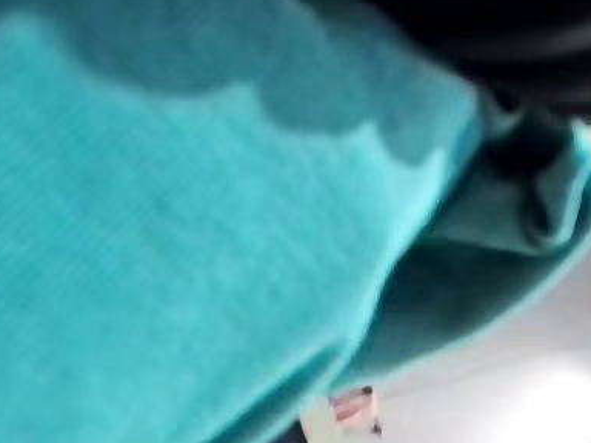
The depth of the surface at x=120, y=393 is 3.0 inches.
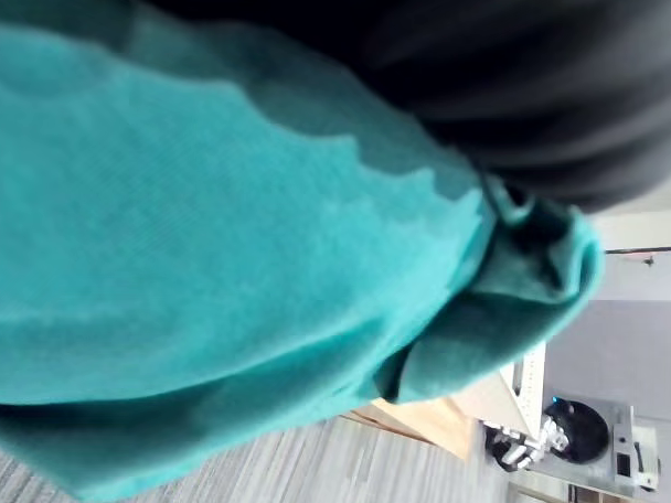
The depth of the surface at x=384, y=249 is 2.8 inches.
